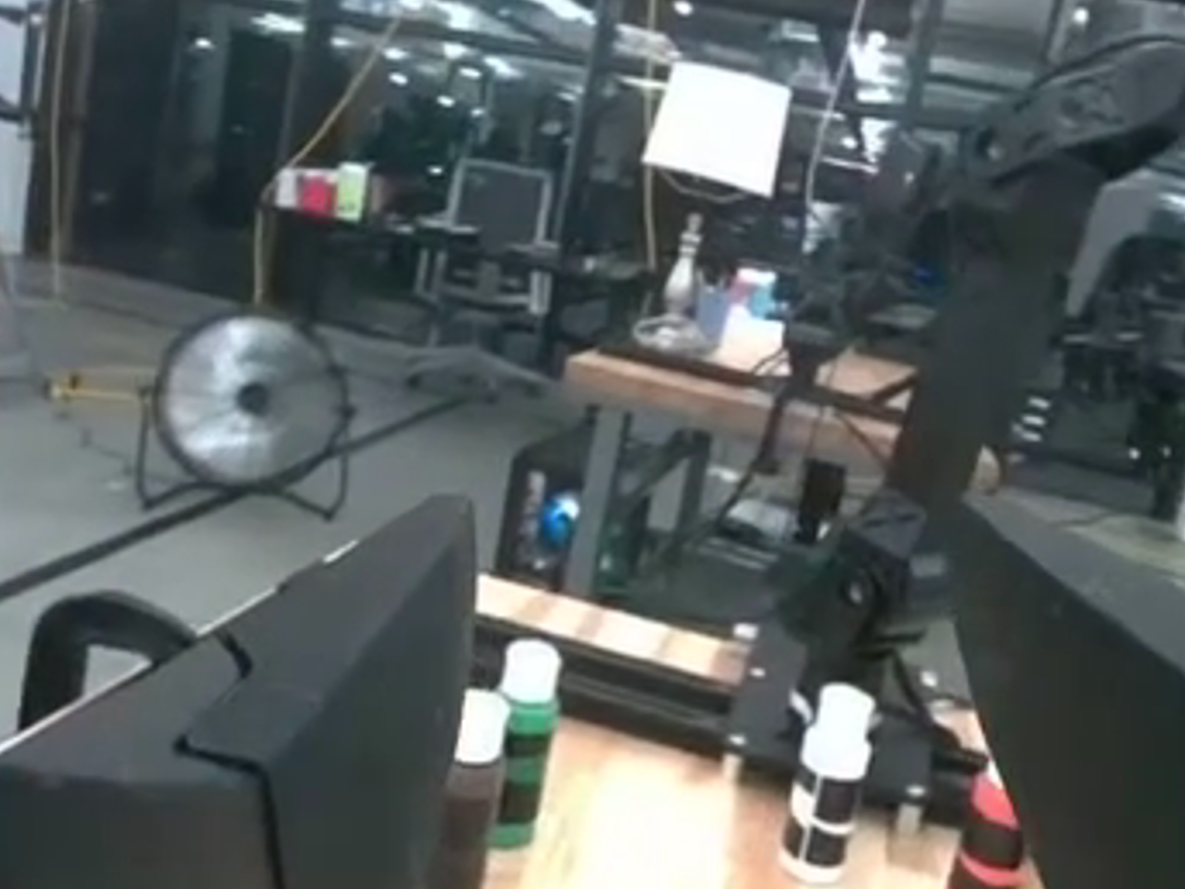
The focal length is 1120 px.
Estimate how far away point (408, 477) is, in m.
3.86
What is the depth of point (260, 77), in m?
5.04
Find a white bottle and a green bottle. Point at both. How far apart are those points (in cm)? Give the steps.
White bottle: at (838, 742), depth ~ 57.0 cm
Green bottle: at (532, 659), depth ~ 56.1 cm
Gap in the image plane ~ 16.2 cm
Depth gap = 57.0 - 56.1 = 0.9 cm
Distance = sqrt(gap in the image plane**2 + depth gap**2) = sqrt(16.2**2 + 0.9**2) = 16.2 cm
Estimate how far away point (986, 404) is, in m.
0.63
